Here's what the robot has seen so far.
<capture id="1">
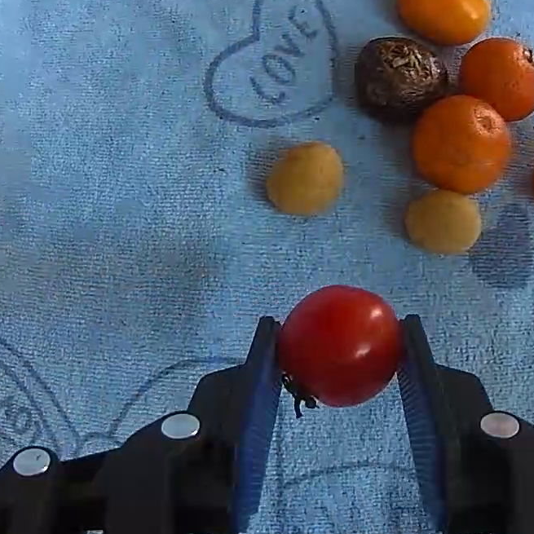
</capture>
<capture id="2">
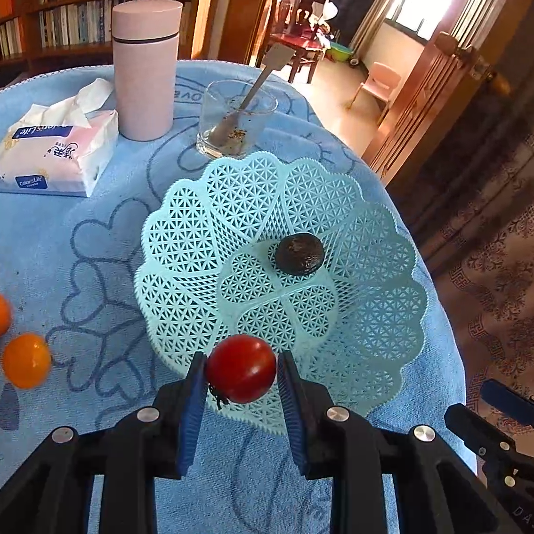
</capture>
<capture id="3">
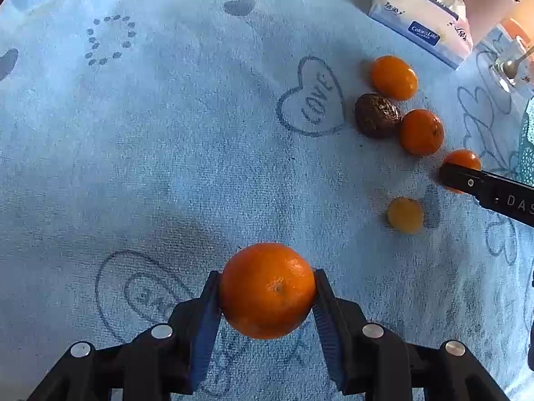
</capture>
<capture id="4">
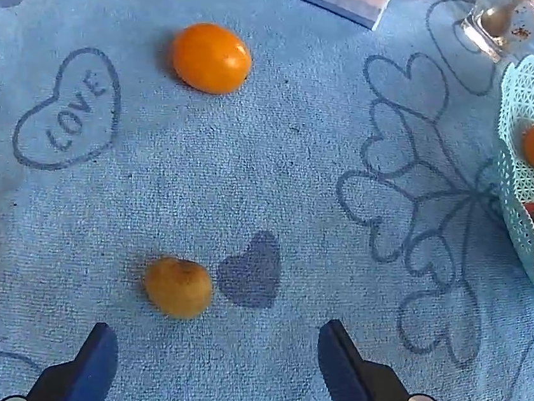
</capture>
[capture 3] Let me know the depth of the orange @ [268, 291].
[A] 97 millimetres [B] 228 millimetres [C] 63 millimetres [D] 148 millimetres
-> [A]
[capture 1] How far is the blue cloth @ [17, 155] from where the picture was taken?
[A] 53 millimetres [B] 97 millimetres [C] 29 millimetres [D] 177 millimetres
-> [D]
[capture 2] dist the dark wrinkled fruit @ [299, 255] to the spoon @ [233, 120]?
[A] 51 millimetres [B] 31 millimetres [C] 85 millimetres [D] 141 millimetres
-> [D]
